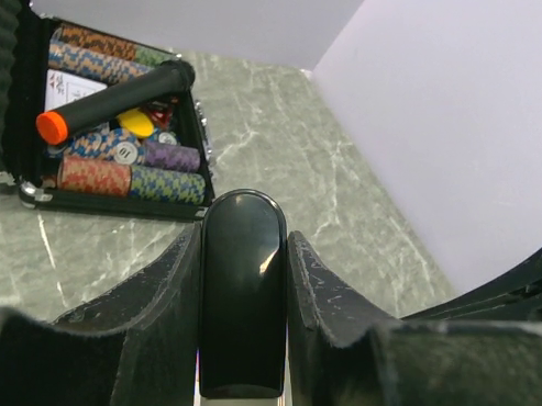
camera range to the spot at column 358, row 308	86 mm
farther from camera (the spot at column 179, row 162 vs the spot at column 103, row 12)	the spot at column 103, row 12
the spot at column 255, row 69 to the spot at column 178, row 177 depth separation	346 mm
the spot at column 11, row 179 depth	380 mm
